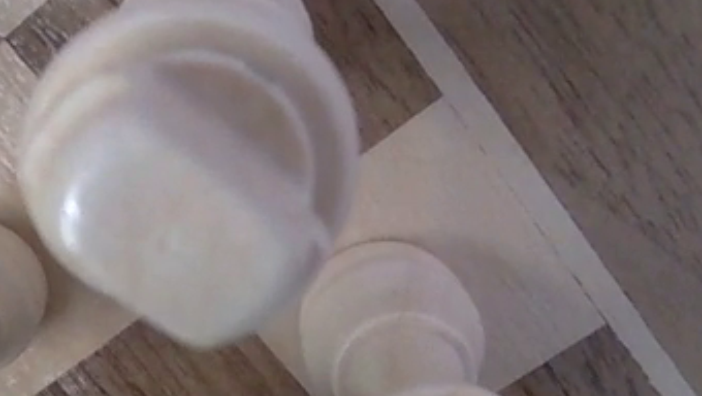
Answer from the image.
Operator: Please tell me the depth of point 197,378 as seen from the camera. Use m.
Robot: 0.095 metres
Operator: Any idea how far point 15,93 is from point 77,324, in m?
Robot: 0.025 metres
Operator: How far away from the viewer does point 548,232 sit, in m?
Robot: 0.094 metres
